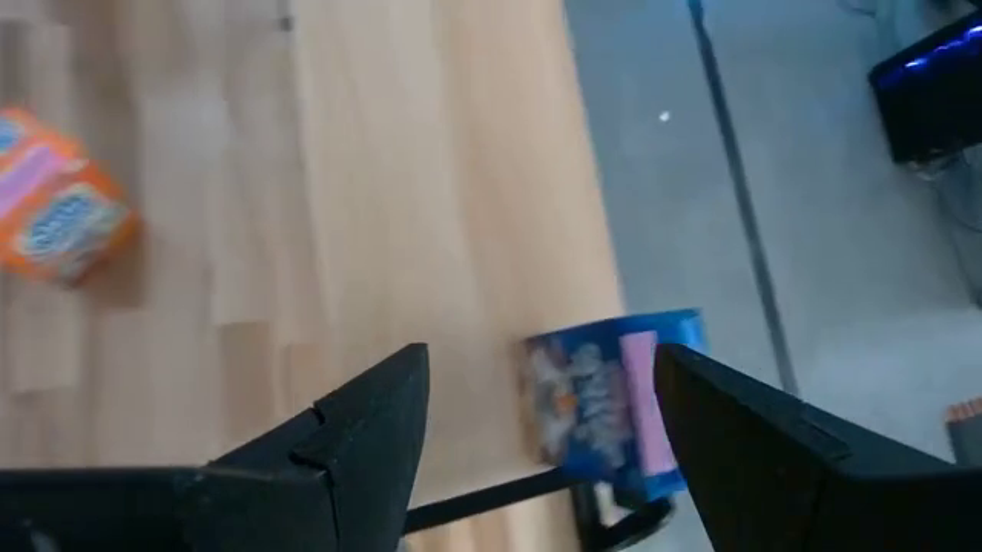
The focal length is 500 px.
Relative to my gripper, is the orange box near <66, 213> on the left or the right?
Left

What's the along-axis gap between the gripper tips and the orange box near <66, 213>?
192 millimeters

